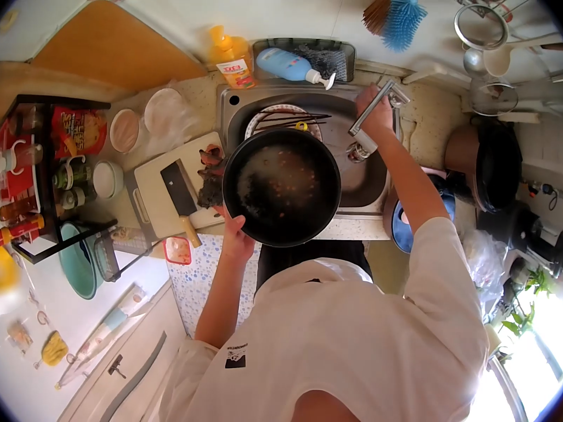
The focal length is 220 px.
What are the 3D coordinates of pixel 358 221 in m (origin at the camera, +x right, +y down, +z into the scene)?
(0.246, 0.033, 0.662)

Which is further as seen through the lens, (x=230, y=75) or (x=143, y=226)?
(x=143, y=226)

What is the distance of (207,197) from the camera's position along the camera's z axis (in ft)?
1.96

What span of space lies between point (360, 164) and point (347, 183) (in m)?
0.09

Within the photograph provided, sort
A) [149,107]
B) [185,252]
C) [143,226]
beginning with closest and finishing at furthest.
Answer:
[149,107] → [143,226] → [185,252]

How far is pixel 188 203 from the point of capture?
65.9cm

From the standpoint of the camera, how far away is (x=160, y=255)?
4.541 feet

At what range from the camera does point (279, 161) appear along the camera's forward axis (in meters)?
0.51

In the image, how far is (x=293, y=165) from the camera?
512mm

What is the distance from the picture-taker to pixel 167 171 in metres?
0.65

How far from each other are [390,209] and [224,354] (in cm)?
61.1

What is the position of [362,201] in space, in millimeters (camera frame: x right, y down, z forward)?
(326, -36, 833)

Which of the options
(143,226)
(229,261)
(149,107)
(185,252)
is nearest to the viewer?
(229,261)

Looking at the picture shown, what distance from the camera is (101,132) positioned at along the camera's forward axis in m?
0.63

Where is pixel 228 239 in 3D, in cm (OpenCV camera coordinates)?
(-10.6, 5.8, 42.3)

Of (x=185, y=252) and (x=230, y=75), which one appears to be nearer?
(x=230, y=75)

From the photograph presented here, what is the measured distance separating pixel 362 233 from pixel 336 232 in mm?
90

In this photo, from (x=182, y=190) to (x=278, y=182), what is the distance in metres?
0.33

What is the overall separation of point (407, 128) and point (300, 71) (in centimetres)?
38.9

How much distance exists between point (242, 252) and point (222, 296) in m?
0.11

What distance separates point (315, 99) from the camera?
1.39m

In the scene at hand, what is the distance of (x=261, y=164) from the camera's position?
52.4 cm
